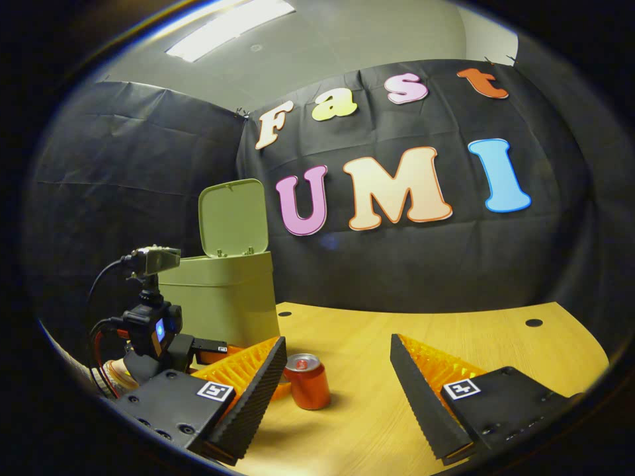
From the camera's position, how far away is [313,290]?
0.92 m

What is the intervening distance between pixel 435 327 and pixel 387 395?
0.34 meters

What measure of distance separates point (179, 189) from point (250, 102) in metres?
1.10

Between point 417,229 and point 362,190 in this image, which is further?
point 362,190

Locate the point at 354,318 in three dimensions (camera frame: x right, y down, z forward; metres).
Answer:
(0.129, 0.338, 0.708)

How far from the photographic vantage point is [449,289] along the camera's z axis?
57.3cm

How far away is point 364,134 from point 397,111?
18.9 centimetres

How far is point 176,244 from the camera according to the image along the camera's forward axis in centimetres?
85.8

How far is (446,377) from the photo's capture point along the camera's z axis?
0.217 feet

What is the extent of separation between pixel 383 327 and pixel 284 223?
2.243 ft

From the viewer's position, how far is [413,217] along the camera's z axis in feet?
2.11

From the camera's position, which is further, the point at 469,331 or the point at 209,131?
the point at 209,131

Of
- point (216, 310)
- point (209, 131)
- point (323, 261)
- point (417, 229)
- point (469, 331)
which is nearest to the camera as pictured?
point (216, 310)

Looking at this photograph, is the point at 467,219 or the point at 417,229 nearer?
the point at 467,219

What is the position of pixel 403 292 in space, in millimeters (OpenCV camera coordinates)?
(301, 220, 675)

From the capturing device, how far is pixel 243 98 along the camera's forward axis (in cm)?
135.2

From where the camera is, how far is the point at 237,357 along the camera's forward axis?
103mm

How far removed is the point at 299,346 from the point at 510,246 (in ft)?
2.42

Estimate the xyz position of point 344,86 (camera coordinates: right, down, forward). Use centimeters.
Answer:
(10.9, -92.0, 82.3)

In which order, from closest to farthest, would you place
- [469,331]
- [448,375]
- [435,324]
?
[448,375] → [469,331] → [435,324]

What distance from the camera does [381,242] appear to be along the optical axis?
0.71 m

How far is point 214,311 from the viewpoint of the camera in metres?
0.28

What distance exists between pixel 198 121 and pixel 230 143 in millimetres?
297
